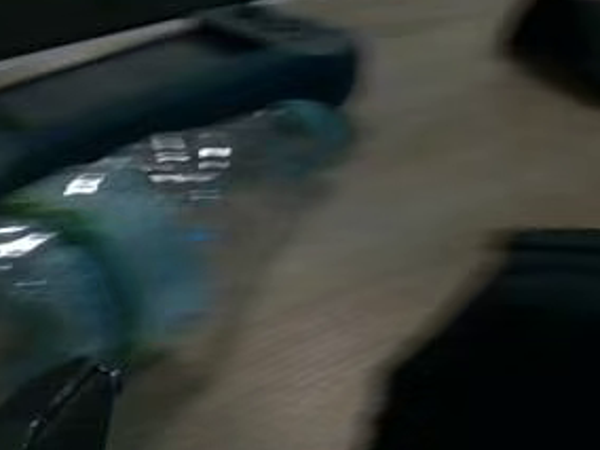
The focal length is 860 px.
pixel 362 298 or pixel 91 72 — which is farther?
pixel 91 72

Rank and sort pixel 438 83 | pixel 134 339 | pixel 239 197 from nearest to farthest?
pixel 134 339, pixel 239 197, pixel 438 83

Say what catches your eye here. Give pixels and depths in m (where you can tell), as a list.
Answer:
- pouch [533,402]
- bottle [49,286]: 0.235 m

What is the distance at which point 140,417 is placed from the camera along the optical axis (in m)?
0.259

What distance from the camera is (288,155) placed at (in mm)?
356

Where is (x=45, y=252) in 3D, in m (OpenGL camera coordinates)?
(-0.069, -0.008, -0.238)

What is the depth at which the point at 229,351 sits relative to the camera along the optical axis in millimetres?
281

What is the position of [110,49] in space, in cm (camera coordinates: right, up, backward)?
(-8.9, 8.3, -42.0)

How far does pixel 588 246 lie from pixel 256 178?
205 millimetres

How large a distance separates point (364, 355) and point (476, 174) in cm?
12.2

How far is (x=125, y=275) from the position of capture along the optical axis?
0.246 meters

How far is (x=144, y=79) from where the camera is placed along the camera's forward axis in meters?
0.367

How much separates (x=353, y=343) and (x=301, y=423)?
39mm

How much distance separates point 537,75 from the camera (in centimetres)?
44.4

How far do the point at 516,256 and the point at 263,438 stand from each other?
0.117 meters

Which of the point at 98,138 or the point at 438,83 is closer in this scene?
the point at 98,138

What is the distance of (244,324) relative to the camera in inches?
11.47

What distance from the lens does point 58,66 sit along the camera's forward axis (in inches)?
16.21
